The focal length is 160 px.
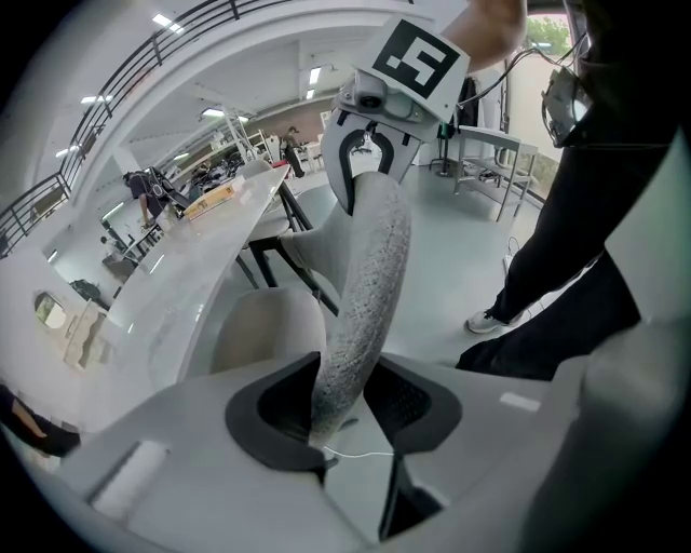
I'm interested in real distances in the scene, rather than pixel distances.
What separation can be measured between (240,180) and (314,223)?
4.025ft

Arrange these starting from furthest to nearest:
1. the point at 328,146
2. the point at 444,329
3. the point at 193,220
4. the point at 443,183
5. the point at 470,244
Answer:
the point at 443,183, the point at 470,244, the point at 444,329, the point at 193,220, the point at 328,146

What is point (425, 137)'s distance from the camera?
13.3 cm

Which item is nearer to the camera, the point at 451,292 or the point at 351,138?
the point at 351,138

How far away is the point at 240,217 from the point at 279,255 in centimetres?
118.7

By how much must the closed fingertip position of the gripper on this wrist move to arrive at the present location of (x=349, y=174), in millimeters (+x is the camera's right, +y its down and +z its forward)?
(1, -155, 44)

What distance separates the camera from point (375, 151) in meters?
4.241

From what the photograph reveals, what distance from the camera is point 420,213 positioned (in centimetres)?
149.0

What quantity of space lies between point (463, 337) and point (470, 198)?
1.679 meters

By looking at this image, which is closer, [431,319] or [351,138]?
[351,138]

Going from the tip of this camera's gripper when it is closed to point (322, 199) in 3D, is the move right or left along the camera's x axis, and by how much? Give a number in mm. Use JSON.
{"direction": "left", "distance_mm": 268}

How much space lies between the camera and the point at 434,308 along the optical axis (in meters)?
0.869

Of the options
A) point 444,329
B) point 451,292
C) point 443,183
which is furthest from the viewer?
point 443,183

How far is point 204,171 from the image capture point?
2073 millimetres

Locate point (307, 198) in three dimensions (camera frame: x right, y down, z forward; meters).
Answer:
(-0.511, -1.129, 2.333)

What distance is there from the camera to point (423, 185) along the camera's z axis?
188.9cm

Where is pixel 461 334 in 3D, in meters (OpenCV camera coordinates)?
(0.653, 0.338, 0.728)

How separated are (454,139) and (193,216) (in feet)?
11.021

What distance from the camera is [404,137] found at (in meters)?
0.135

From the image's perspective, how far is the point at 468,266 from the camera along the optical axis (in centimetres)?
97.8

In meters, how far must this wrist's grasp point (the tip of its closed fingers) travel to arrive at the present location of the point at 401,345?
0.824

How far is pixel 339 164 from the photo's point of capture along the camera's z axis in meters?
0.147

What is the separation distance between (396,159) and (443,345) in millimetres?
902

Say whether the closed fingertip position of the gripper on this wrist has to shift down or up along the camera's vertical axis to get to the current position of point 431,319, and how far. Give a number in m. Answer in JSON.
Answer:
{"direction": "down", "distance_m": 0.216}

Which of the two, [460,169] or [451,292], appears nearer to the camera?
[451,292]

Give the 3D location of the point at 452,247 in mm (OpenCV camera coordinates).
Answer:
(877, -188, 1115)

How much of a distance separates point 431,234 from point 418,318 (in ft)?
2.542
